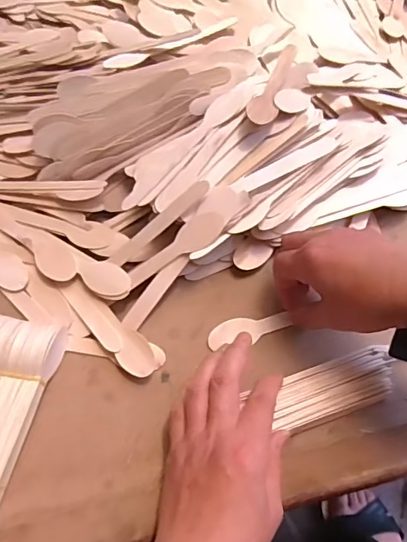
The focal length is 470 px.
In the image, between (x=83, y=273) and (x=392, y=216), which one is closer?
(x=83, y=273)

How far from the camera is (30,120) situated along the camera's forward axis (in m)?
0.48

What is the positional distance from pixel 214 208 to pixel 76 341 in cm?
16.5

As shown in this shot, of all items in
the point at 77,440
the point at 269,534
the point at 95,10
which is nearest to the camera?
the point at 269,534

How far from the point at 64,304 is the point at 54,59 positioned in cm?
27.9

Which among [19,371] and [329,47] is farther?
[329,47]

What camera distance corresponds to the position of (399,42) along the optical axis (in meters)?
0.60

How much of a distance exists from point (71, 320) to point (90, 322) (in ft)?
0.06

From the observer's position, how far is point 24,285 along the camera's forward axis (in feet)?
1.43

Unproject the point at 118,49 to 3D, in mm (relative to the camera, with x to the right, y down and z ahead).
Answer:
(-88, -232, 536)

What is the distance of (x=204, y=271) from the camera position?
441mm

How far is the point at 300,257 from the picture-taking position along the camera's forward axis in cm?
35.4

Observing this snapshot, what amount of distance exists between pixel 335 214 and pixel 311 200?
0.094 feet

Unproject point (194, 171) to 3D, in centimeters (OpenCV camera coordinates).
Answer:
(-0.7, -8.7, 43.5)

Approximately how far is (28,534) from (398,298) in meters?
0.30

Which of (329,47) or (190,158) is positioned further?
(329,47)

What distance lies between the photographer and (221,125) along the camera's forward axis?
17.72 inches

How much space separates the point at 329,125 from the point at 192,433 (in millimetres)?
327

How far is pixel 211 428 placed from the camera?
1.015 feet

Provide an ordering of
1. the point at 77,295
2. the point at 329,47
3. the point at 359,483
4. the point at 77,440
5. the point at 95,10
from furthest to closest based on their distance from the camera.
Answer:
the point at 95,10
the point at 329,47
the point at 77,295
the point at 77,440
the point at 359,483

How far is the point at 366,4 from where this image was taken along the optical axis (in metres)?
0.66

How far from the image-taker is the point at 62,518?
1.064 feet

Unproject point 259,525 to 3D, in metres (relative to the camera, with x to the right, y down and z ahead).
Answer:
(0.034, 0.157, 0.276)
